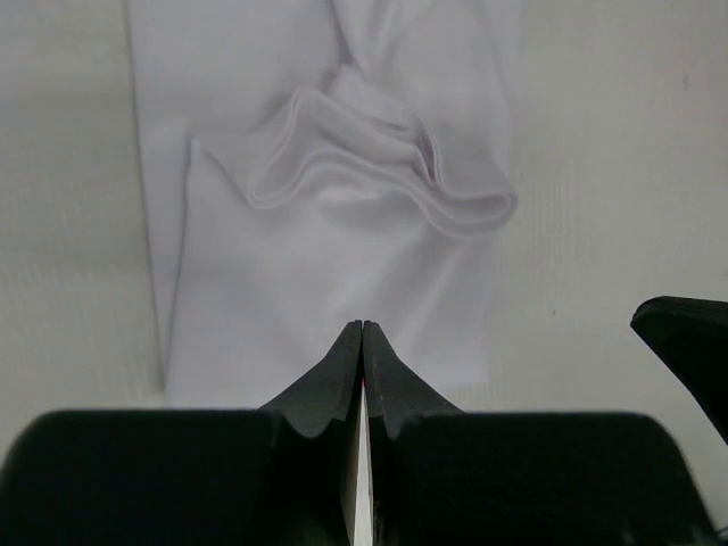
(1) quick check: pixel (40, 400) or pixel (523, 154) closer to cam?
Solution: pixel (40, 400)
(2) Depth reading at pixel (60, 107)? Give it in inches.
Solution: 8.0 in
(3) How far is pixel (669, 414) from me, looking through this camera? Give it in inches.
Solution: 13.7 in
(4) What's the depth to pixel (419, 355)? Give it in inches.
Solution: 10.9 in
